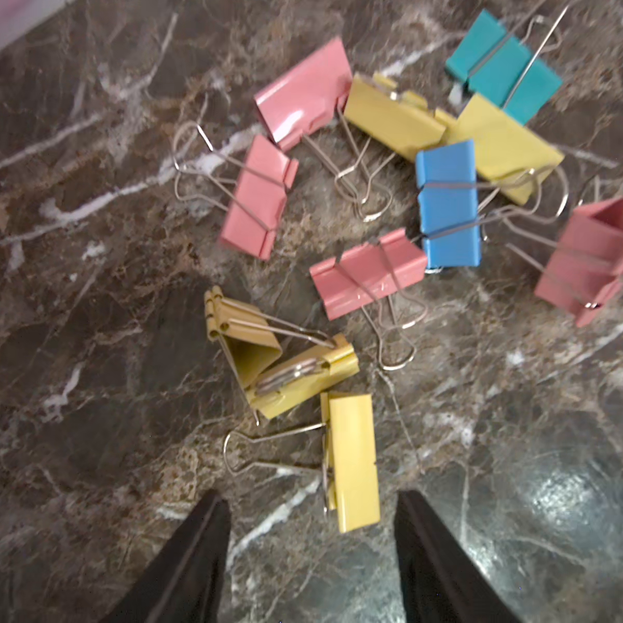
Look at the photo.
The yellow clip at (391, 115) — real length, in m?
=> Around 0.048 m, longest side.
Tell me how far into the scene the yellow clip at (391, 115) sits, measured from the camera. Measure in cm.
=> That's 16.1 cm.
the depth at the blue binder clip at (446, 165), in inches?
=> Somewhere near 6.1 in.
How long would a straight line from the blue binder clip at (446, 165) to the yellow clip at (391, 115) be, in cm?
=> Approximately 3.4 cm.
